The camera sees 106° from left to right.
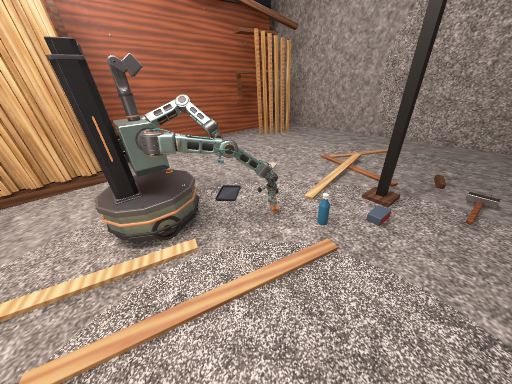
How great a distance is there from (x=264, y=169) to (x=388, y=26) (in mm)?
2718

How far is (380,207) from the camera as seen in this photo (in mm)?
1209

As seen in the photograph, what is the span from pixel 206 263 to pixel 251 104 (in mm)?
3302

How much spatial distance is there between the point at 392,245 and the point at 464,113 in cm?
220.5

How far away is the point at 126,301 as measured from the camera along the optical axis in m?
0.82

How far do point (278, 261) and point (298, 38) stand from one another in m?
3.85

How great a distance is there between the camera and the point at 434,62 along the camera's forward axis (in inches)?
84.46

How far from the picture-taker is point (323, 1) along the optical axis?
281.7 centimetres

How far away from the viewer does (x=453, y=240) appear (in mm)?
1010

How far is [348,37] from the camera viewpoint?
2.72 meters

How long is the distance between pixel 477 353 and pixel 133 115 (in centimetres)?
166.6

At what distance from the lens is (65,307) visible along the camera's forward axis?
0.82 metres

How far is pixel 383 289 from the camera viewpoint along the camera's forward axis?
2.631 ft

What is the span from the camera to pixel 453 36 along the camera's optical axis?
1979 mm

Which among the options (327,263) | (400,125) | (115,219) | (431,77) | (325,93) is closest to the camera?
(327,263)

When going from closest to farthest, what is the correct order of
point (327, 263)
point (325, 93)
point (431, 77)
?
point (327, 263)
point (431, 77)
point (325, 93)

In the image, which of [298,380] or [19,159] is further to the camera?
[19,159]

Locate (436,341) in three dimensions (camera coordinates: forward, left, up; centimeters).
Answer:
(63.7, -59.3, -49.1)

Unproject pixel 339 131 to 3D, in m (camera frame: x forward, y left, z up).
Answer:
(3.229, -1.392, 1.009)

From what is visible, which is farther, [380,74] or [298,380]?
[380,74]

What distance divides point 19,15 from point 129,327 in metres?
2.22

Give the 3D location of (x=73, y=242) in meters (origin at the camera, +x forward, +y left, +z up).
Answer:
(1.180, 1.112, -0.308)

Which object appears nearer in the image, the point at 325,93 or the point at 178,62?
the point at 178,62
